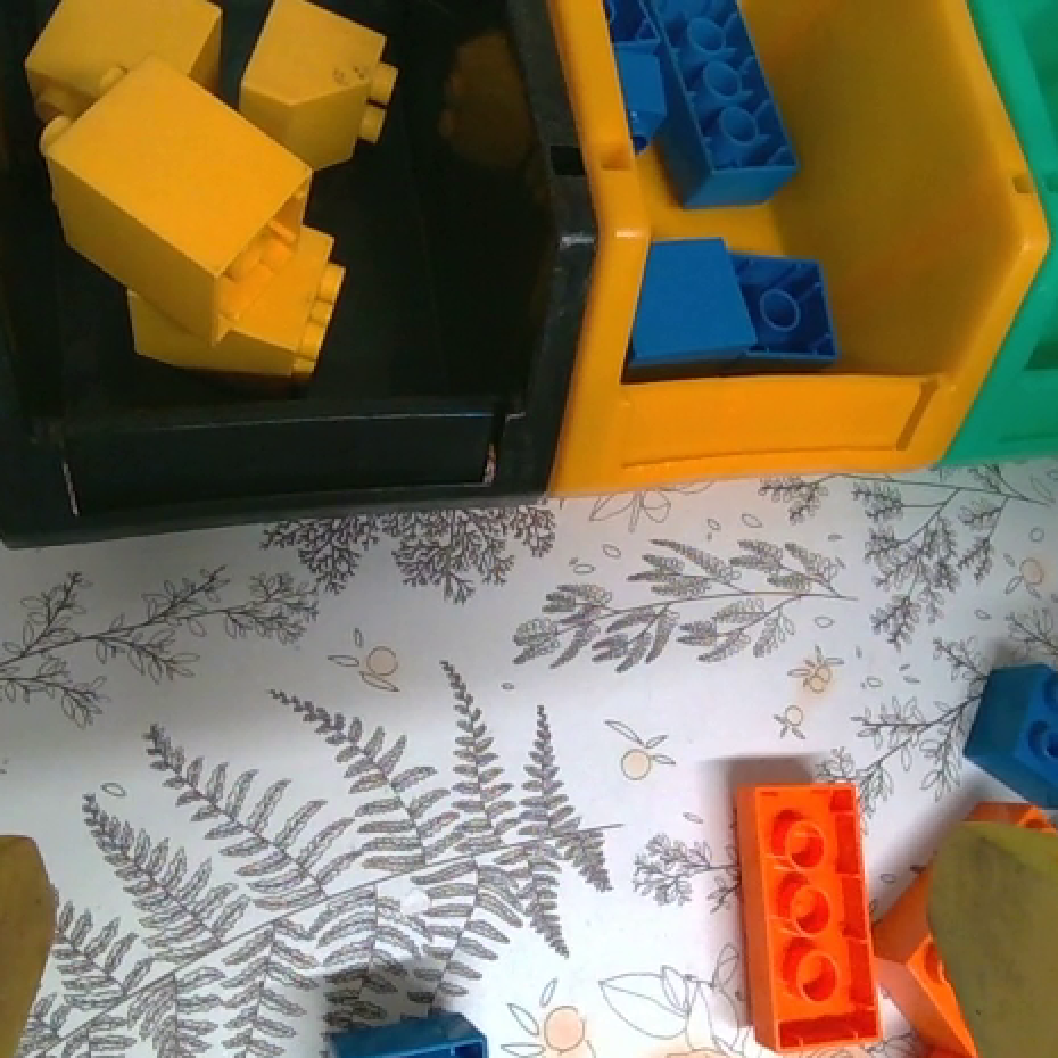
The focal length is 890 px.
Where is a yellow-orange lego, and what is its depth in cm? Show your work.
Location: (178, 194)
Opposite edges: (74, 121), (275, 270)
Size in pixels = √((275 − 74)² + (270 − 121)²) = 250 px
Actual size ≈ 5.0 cm
Depth = focal length × actual size ÷ size in pixels = 890 × 5.0 ÷ 250 = 17.8 cm
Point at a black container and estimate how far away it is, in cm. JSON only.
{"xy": [431, 403], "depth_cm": 19.5}
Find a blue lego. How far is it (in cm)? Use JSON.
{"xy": [1043, 738], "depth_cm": 25.0}
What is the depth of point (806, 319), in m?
0.259
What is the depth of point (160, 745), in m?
0.204
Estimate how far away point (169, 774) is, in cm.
20.3
